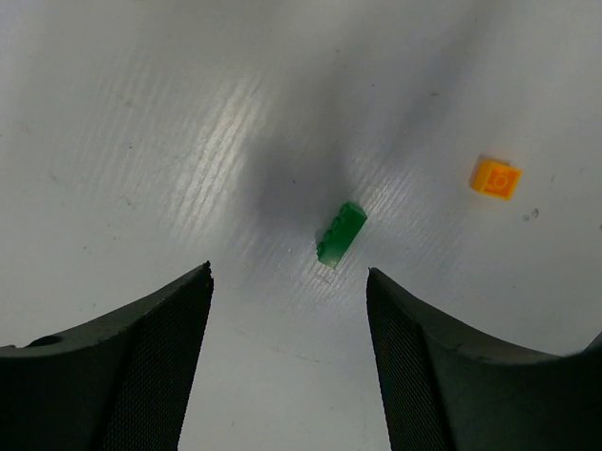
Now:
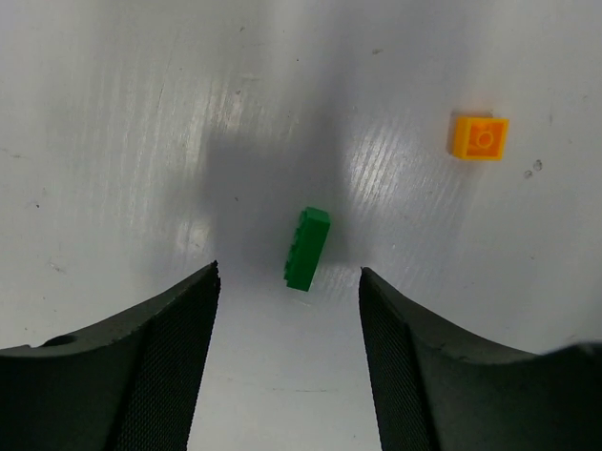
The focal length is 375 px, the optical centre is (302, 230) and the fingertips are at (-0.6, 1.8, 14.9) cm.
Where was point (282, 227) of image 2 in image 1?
[323, 213]
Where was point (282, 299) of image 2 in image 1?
[312, 271]
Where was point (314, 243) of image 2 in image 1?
[349, 231]
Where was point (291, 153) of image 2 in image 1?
[347, 156]
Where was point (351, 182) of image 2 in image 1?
[388, 190]
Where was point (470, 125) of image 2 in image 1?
[492, 168]
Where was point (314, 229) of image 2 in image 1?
[353, 219]
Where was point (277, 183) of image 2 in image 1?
[329, 176]
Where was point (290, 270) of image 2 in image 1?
[323, 248]
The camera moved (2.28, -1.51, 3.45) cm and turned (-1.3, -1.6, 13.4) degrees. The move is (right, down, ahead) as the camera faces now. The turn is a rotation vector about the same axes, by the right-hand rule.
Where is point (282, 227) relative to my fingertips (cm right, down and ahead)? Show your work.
Match in image 1: (323, 213)
Lens distortion: small
Corrected for the turn = (323, 213) rotated by (1.3, 1.6, -13.4) degrees = (328, 199)
Shift in x = 328 - 282 = 46 px
Pixels from centre = 328 - 302 = 26 px
Depth = (focal length * move right - pixels from centre * move ahead) / shift = (375 * 2.28 - 26 * 3.45) / 46 = (855 - 89.7) / 46 = 765.3 / 46 = 16.6 cm
Right of the camera = (x - centre x) * depth / focal length = (282 - 302) * 16.6 / 375 = -0.9 cm
Down from the camera = (y - centre y) * depth / focal length = (227 - 230) * 16.6 / 375 = -0.1 cm
Offset = (right, down, depth) - fingertips = (-0.9, -0.1, 16.6) - (-0.6, 1.8, 14.9) = (-0.3, -1.9, 1.7) cm
Between the fingers? no
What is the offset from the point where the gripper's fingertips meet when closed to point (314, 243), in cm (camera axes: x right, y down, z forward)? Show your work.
Match in image 1: (349, 231)
Lens distortion: small
Corrected for the turn = (349, 231) rotated by (1.3, 1.6, -13.4) degrees = (358, 210)
Shift in x = 358 - 314 = 44 px
Pixels from centre = 358 - 302 = 56 px
Depth = (focal length * move right - pixels from centre * move ahead) / shift = (375 * 2.28 - 56 * 3.45) / 44 = (855 - 193.2) / 44 = 661.8 / 44 = 15.0 cm
Right of the camera = (x - centre x) * depth / focal length = (314 - 302) * 15.0 / 375 = 0.5 cm
Down from the camera = (y - centre y) * depth / focal length = (243 - 230) * 15.0 / 375 = 0.5 cm
Offset = (right, down, depth) - fingertips = (0.5, 0.5, 15.0) - (-0.6, 1.8, 14.9) = (1.1, -1.3, 0.1) cm
Between the fingers? maybe
